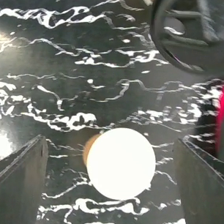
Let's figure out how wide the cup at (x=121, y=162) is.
Maybe 9.0 centimetres.
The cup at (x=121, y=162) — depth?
About 36.0 centimetres.
